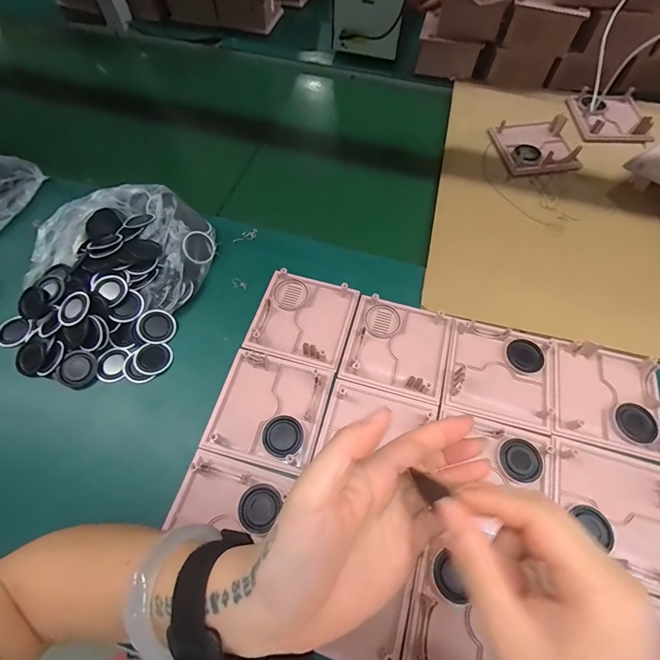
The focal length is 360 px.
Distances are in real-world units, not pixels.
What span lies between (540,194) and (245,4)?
72.2 cm

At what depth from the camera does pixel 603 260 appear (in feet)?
1.488

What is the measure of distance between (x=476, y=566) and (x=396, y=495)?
0.050m

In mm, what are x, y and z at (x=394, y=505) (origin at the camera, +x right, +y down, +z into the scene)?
(36, 99, 202)

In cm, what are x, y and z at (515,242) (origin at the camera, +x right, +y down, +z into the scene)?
(24.0, -11.3, 46.3)

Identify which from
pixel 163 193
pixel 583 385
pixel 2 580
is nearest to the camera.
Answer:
pixel 2 580

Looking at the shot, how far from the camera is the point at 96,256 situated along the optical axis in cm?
41.8

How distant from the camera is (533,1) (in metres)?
0.552

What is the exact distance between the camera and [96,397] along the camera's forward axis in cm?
38.4

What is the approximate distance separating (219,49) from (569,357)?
824 millimetres

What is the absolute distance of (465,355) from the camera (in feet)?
1.288

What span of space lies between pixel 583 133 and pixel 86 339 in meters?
0.755

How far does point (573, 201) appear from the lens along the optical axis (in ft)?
1.650

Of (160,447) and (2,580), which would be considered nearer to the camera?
(2,580)

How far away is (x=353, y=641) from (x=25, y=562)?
241 millimetres

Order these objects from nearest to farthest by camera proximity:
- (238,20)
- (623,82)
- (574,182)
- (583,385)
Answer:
(583,385) → (574,182) → (623,82) → (238,20)

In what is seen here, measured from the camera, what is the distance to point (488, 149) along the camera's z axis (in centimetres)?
55.3

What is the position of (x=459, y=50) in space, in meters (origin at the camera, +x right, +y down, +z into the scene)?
(0.222, -0.479, 0.614)

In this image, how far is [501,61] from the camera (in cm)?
61.3

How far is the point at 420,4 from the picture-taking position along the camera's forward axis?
2.369 ft

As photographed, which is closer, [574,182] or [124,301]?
[124,301]

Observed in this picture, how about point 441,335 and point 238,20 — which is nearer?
point 441,335

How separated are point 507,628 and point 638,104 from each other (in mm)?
792
